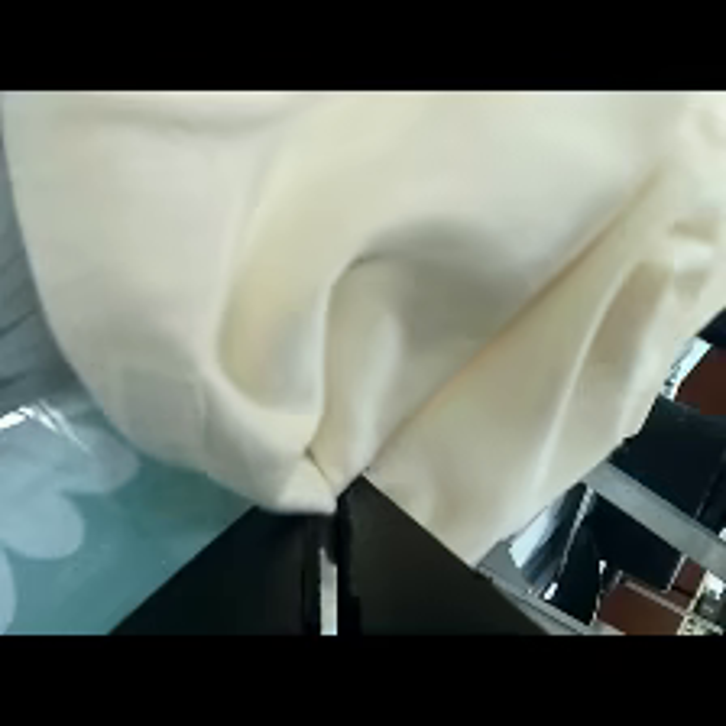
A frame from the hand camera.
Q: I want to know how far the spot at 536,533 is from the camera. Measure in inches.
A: 21.0in
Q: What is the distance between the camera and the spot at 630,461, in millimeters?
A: 574mm
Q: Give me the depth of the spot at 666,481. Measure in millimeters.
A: 562mm
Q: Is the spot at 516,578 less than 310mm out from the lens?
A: Nope
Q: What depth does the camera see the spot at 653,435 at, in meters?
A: 0.580m
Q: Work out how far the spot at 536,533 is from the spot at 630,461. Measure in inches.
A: 3.9in
